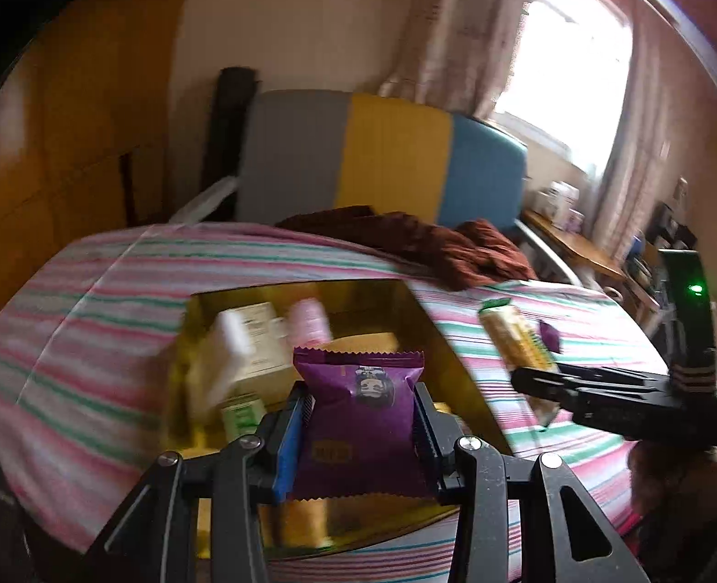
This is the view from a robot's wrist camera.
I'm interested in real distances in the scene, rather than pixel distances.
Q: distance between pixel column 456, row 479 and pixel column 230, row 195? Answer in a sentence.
The segment joining pixel column 456, row 479 and pixel column 230, row 195 has a length of 43.0 inches.

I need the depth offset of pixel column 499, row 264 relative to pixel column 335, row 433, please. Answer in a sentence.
Relative to pixel column 335, row 433, pixel column 499, row 264 is further back by 16.9 inches.

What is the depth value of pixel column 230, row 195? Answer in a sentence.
In camera coordinates, pixel column 230, row 195 has a depth of 36.8 inches.

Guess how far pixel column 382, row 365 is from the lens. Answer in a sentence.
Pixel column 382, row 365 appears at a camera distance of 4.4 inches.

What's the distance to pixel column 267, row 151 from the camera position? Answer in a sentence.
Pixel column 267, row 151 appears at a camera distance of 34.8 inches.

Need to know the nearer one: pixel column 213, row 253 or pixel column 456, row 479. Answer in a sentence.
Between pixel column 456, row 479 and pixel column 213, row 253, the nearer to the camera turns out to be pixel column 456, row 479.

